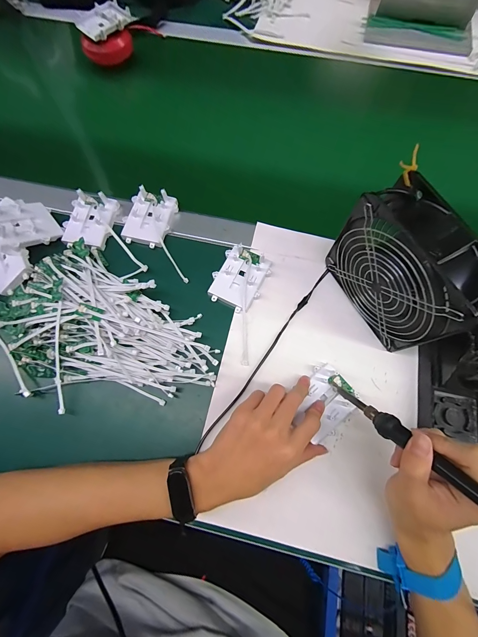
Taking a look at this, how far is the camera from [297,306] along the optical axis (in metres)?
0.376

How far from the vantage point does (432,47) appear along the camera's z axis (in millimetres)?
523

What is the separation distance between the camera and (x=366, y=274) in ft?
1.035

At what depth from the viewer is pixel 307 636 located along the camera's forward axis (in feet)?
1.338

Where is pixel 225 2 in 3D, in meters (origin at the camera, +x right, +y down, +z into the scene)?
(-0.028, -0.640, 0.563)

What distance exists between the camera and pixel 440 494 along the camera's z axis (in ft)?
0.742

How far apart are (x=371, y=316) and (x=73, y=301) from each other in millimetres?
376

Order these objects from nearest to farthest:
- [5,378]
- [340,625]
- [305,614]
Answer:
[5,378], [305,614], [340,625]

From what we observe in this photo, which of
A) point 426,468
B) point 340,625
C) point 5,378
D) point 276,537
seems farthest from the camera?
point 340,625

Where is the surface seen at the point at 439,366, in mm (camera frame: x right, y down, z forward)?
(241, 58, 333)

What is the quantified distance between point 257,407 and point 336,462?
123mm

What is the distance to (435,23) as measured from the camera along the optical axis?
0.524 metres

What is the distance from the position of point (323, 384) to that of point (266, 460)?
11.7 cm

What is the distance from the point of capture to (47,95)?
737mm

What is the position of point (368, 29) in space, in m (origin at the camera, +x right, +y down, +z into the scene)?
(0.250, -0.556, 0.534)

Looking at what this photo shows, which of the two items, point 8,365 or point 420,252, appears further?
point 8,365

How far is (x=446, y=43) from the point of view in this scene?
52.0cm

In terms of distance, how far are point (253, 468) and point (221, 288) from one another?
21.9cm

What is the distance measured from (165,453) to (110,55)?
67.0cm

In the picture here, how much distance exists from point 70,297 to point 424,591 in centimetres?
48.2

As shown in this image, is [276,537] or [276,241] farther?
[276,241]

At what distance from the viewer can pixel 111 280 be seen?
1.220ft
